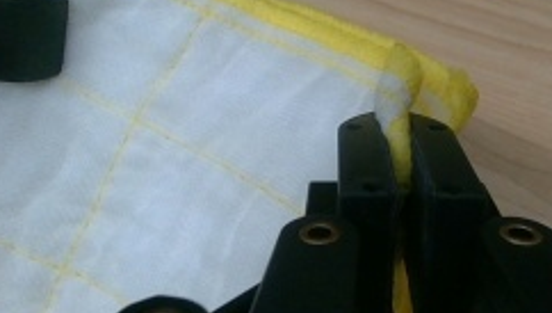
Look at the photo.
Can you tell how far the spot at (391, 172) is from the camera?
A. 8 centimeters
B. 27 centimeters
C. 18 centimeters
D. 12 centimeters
A. 8 centimeters

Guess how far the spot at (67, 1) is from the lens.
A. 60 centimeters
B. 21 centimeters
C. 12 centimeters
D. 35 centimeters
C. 12 centimeters

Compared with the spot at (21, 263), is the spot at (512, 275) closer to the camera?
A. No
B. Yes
B. Yes

